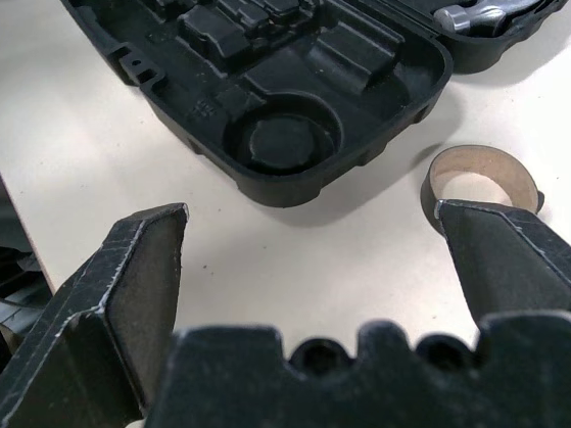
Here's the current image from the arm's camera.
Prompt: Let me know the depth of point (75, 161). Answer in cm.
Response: 22.5 centimetres

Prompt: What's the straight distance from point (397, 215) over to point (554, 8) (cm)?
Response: 16.9 centimetres

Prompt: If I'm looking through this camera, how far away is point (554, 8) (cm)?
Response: 24.3 centimetres

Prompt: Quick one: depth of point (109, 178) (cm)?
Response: 21.8 centimetres

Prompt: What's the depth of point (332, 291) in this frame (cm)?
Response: 18.4 centimetres

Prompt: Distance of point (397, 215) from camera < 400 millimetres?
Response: yes

